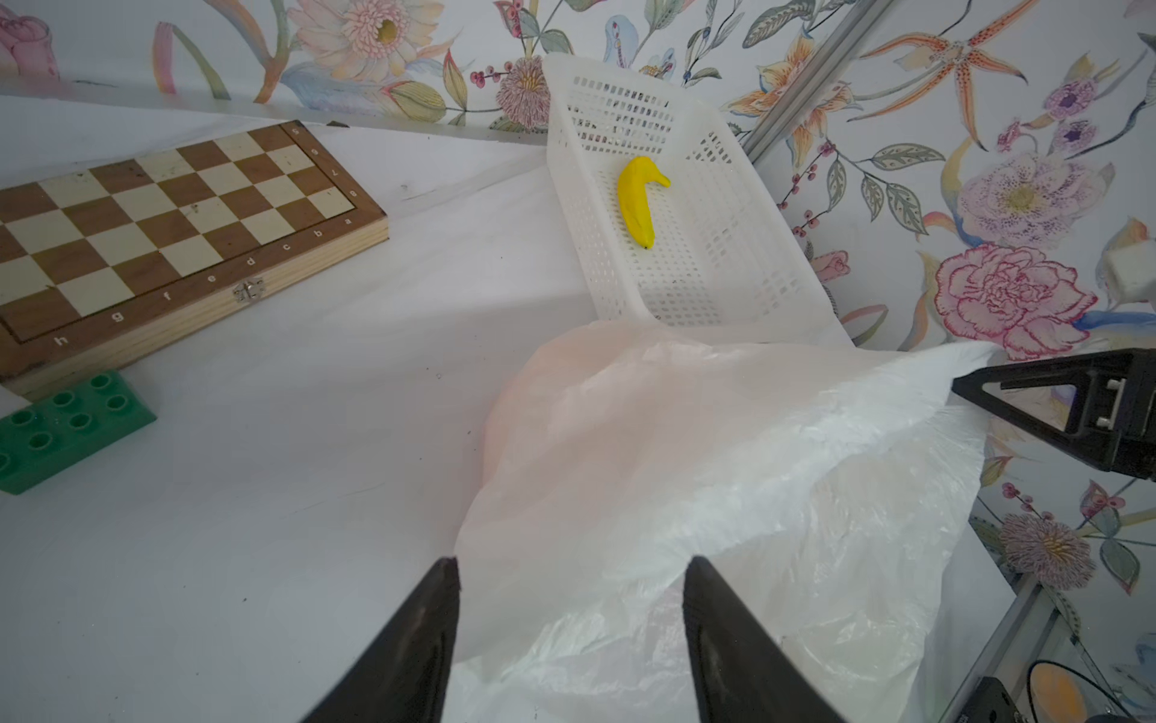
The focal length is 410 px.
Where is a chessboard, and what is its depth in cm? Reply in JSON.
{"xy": [142, 244], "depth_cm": 27.1}
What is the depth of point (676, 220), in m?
0.574
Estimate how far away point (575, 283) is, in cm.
45.1
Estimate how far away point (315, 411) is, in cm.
29.5
